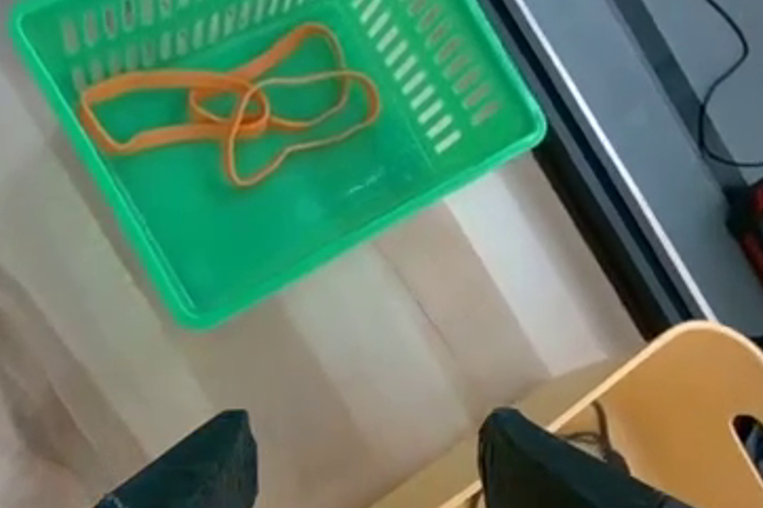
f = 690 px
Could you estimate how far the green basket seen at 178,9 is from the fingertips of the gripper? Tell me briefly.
Around 19.4 cm to the green basket seen at 178,9.
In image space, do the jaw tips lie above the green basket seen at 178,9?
No.
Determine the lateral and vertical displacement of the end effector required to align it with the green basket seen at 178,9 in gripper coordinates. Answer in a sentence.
The in-plane displacement from the gripper axis to the green basket seen at 178,9 amounts to 5.8 cm left and 7.5 cm up.
